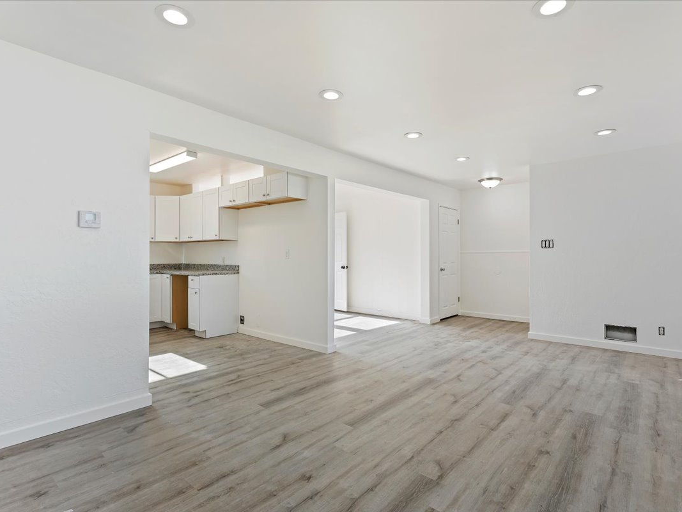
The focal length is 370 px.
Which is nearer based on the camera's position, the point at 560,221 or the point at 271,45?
the point at 271,45

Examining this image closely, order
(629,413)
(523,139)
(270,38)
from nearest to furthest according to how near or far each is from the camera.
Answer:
(270,38)
(629,413)
(523,139)

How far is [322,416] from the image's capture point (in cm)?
273

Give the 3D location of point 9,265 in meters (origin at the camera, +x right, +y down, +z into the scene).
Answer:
(-2.06, 0.06, 2.39)

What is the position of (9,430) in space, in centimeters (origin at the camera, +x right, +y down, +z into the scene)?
(-205, 108, 238)

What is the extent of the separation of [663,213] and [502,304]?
3019mm

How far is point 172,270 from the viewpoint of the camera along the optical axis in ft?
22.3

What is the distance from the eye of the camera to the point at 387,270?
7.25 meters

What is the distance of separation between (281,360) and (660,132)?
4812 mm

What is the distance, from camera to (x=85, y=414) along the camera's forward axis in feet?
8.71

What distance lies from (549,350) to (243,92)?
14.9 ft

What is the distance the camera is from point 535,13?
6.40 feet

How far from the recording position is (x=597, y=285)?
15.4ft

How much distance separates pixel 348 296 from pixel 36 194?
5.93 metres

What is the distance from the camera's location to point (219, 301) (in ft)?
18.3

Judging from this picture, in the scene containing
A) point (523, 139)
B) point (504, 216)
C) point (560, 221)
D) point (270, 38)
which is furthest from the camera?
point (504, 216)

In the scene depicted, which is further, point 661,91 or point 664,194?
point 664,194

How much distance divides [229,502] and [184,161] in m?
4.37

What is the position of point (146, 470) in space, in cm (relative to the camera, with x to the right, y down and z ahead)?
(-107, 118, 208)

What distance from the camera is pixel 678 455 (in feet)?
6.87

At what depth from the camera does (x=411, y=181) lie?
19.7 ft

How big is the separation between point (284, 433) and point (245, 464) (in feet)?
1.28

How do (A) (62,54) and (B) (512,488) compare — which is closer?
(B) (512,488)
